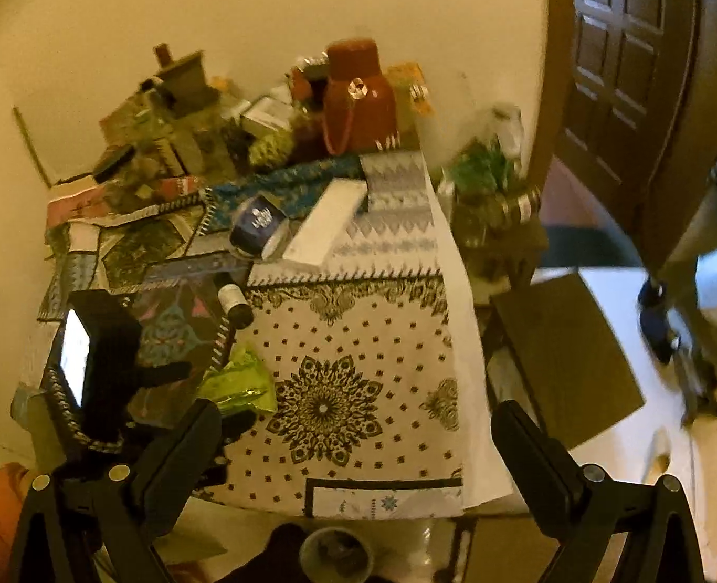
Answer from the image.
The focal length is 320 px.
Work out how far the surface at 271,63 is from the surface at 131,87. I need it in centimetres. 37.0 centimeters
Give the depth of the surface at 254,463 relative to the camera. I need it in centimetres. 22.8 centimeters
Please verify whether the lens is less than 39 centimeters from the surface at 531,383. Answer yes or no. no
